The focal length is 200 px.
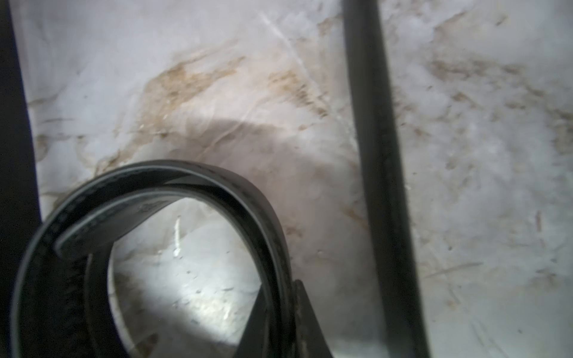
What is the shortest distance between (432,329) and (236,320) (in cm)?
9.6

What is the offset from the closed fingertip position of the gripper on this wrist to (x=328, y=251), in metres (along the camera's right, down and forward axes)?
(0.023, -0.016, 0.006)

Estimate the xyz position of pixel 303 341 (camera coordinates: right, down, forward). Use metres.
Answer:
(0.007, 0.047, 0.061)

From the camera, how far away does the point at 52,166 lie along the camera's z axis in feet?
0.360

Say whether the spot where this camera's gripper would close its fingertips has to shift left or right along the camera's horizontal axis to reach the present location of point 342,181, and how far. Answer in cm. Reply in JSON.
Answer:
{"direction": "right", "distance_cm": 3.0}

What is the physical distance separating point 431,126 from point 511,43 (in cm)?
5.4

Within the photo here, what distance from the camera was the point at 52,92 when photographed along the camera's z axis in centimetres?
11.1

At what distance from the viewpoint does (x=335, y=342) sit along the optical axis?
99 mm

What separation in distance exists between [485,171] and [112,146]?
0.192 metres

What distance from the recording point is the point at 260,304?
0.077 m

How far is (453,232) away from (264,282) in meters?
0.094

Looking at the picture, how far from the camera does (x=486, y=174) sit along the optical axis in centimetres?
9.8

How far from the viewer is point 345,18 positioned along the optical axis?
4.08 inches

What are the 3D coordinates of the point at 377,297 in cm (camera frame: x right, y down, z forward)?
(4.7, 5.5, 9.9)

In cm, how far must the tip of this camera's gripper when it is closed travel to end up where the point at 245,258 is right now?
2.4

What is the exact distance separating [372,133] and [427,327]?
3.63 inches

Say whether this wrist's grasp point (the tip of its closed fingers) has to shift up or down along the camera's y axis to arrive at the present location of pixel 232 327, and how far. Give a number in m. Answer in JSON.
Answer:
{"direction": "down", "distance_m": 0.021}

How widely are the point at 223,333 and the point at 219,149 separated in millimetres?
88

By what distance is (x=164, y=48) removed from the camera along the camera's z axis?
0.108 meters

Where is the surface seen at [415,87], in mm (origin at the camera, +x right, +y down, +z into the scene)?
(67, -42, 101)

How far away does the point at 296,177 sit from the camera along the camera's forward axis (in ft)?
0.337

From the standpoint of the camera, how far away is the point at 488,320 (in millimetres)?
96
